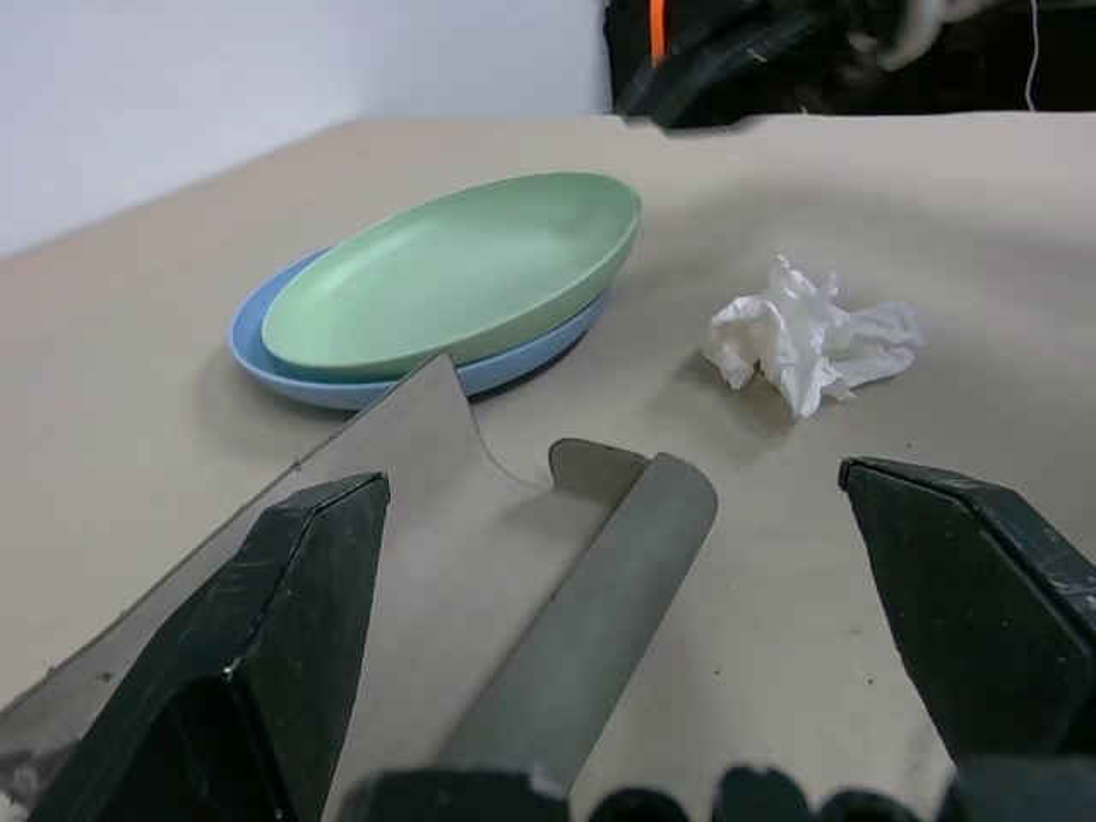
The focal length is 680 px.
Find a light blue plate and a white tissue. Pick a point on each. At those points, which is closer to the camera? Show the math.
Light blue plate: at (500, 369), depth ≈ 26.8 cm
White tissue: at (816, 350), depth ≈ 24.1 cm
Depths: 24.1 < 26.8
Closer to the camera: white tissue
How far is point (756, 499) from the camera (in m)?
0.212
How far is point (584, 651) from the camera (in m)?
0.148
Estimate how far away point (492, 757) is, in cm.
13.0
